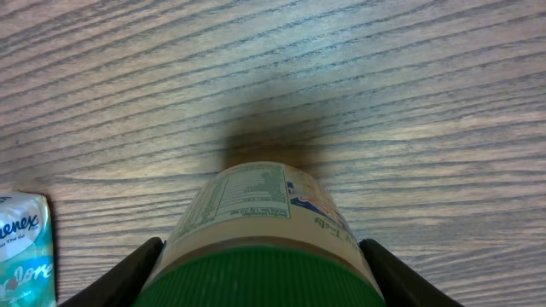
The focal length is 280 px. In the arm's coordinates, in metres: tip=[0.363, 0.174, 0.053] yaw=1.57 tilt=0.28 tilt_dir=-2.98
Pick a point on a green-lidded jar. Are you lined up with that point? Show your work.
Green-lidded jar: pixel (262, 251)
Where the gripper would land: (275, 198)
Gap right in the picture ~ 0.000 m
Gap up in the picture ~ 0.017 m (measured in the arm's xy plane; from this camera angle, the point appears below the landing spot)
Picture right, in the arm's axes = (cos(yaw), sin(yaw)) = (cos(1.57), sin(1.57)) = (0.001, 1.000)
Picture up, in the arm's axes = (-sin(yaw), cos(yaw)) = (-1.000, 0.001)
Move = gap right * picture right + gap up * picture up = 0.000 * (0.001, 1.000) + 0.017 * (-1.000, 0.001) = (-0.017, 0.000) m
New position = tip + move = (0.363, 0.174) + (-0.017, 0.000) = (0.346, 0.174) m
Distance to move = sqrt((-0.017)**2 + 0.000**2) = 0.017 m
Lined up (within 0.02 m)? 0.017 < 0.02, so yes
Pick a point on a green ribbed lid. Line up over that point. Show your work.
Green ribbed lid: pixel (252, 276)
Where the gripper would land: (275, 198)
Gap right in the picture ~ -0.001 m
Gap up in the picture ~ 0.015 m (measured in the arm's xy plane; from this camera angle, the point appears below the landing spot)
Picture right, in the arm's axes = (cos(yaw), sin(yaw)) = (cos(1.57), sin(1.57)) = (0.001, 1.000)
Picture up, in the arm's axes = (-sin(yaw), cos(yaw)) = (-1.000, 0.001)
Move = gap right * picture right + gap up * picture up = -0.001 * (0.001, 1.000) + 0.015 * (-1.000, 0.001) = (-0.015, -0.001) m
New position = tip + move = (0.363, 0.174) + (-0.015, -0.001) = (0.348, 0.173) m
Distance to move = sqrt((-0.015)**2 + (-0.001)**2) = 0.015 m
Lined up to begin with (within 0.02 m)? 0.015 < 0.02, so yes
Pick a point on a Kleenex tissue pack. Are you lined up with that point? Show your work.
Kleenex tissue pack: pixel (27, 276)
Where the gripper would land: (275, 198)
Gap right in the picture ~ -0.135 m
Gap up in the picture ~ -0.042 m
Picture right, in the arm's axes = (cos(yaw), sin(yaw)) = (cos(1.57), sin(1.57)) = (0.001, 1.000)
Picture up, in the arm's axes = (-sin(yaw), cos(yaw)) = (-1.000, 0.001)
Move = gap right * picture right + gap up * picture up = -0.135 * (0.001, 1.000) + (-0.042) * (-1.000, 0.001) = (0.042, -0.135) m
New position = tip + move = (0.363, 0.174) + (0.042, -0.135) = (0.405, 0.039) m
Distance to move = sqrt(0.042**2 + (-0.135)**2) = 0.141 m
Lined up (within 0.02 m)? 0.141 >= 0.02, so no
